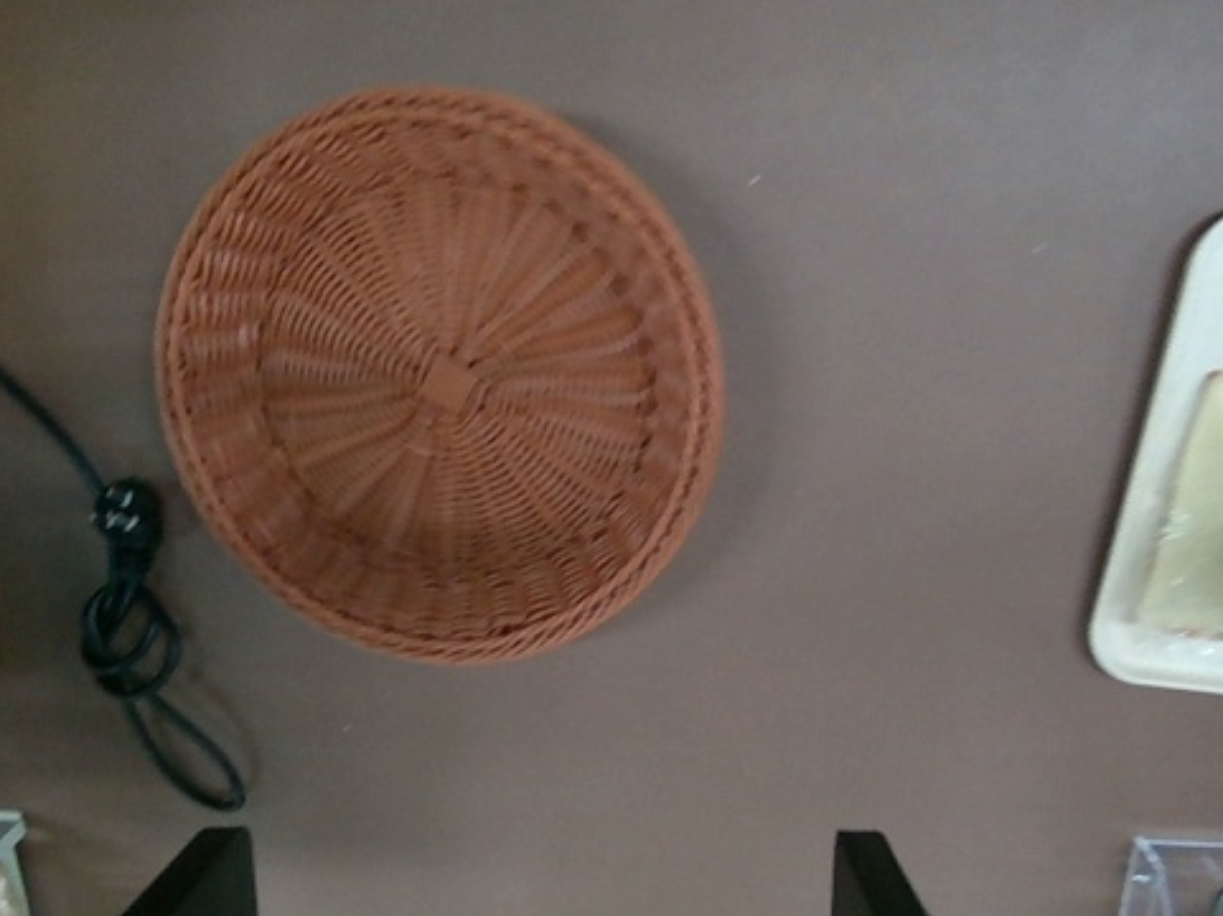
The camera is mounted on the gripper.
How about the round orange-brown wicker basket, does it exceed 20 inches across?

no

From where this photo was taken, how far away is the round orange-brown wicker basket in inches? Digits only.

20.9

